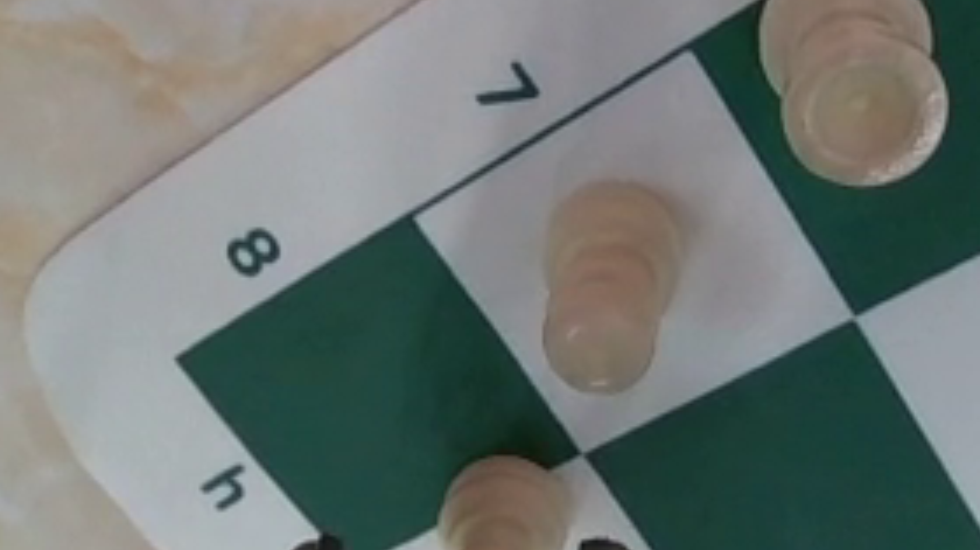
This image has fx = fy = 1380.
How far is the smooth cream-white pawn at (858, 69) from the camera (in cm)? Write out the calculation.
Physical span ≈ 1.3 cm
Endpoints: (775, 90), (928, 52)
Span in pixels = sqrt((928 - 775)^2 + (90 - 52)^2) = 158 px
Depth = focal length * physical span / span in pixels = 1380 * 1.3 / 158 = 11.4 cm
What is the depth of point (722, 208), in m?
0.155
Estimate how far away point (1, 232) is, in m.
0.172
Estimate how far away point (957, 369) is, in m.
0.159
